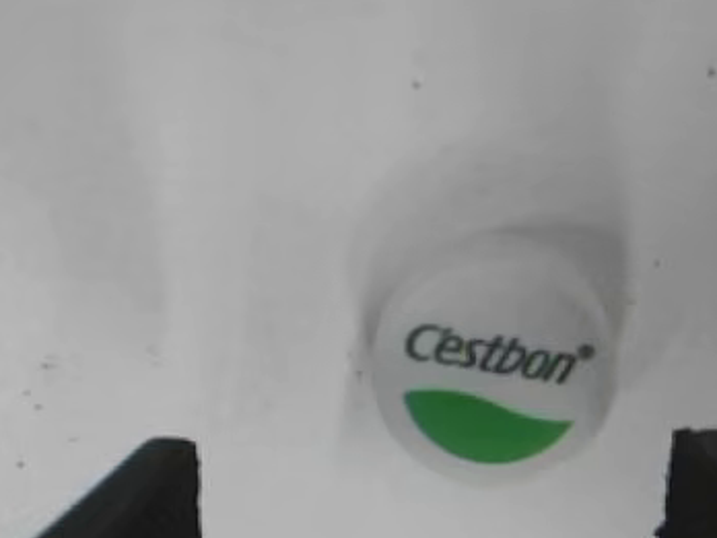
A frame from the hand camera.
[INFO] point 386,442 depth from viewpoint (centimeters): 13.2
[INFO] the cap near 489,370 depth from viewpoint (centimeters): 11.6
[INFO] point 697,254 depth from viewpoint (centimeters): 12.0
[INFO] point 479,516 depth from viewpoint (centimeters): 13.3
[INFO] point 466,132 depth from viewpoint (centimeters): 12.0
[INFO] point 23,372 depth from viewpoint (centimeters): 13.7
